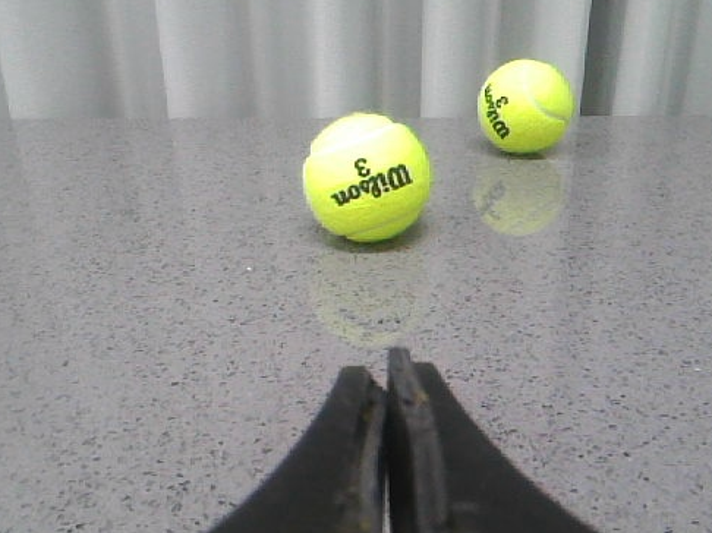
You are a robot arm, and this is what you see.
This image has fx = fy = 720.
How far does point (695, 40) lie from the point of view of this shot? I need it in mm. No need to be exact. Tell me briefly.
639 mm or so.
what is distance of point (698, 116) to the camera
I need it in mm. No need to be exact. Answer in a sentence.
Point (698, 116) sits about 628 mm away.
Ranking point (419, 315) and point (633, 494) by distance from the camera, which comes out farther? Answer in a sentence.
Point (419, 315) sits farther back.
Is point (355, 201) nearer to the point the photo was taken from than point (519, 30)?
Yes.
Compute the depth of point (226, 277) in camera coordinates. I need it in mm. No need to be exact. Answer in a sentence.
It's 358 mm away.
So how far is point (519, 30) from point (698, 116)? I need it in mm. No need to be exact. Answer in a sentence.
That's roughly 176 mm.
